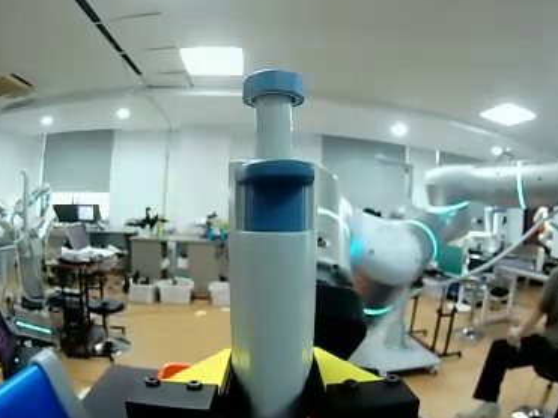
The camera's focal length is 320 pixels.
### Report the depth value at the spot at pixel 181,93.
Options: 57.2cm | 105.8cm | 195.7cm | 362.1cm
362.1cm

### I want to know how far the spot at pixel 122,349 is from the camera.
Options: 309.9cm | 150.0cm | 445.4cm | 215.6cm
215.6cm

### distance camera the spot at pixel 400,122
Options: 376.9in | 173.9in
173.9in

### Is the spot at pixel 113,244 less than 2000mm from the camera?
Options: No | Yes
No

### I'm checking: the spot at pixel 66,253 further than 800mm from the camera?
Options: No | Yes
Yes

